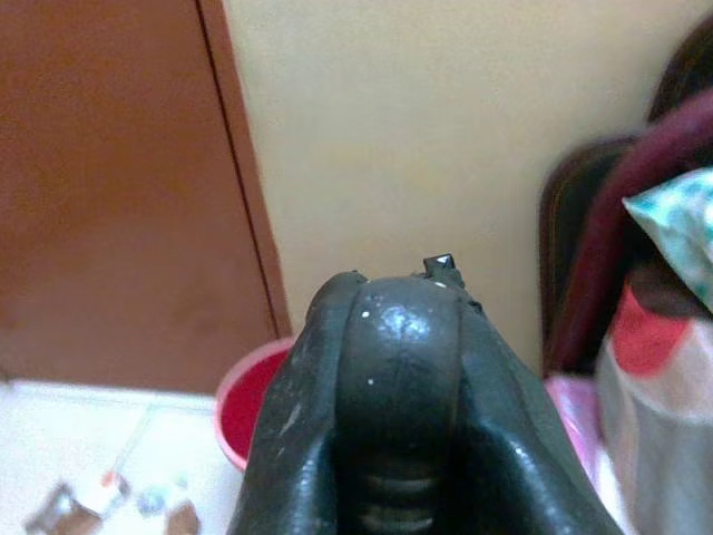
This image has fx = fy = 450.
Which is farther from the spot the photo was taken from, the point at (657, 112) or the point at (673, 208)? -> point at (657, 112)
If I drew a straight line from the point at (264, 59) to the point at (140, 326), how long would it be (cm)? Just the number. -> 62.5
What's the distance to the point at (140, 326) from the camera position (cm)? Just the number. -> 93.8
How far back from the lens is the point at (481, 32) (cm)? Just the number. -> 53.2
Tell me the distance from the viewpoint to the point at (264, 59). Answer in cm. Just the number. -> 59.1
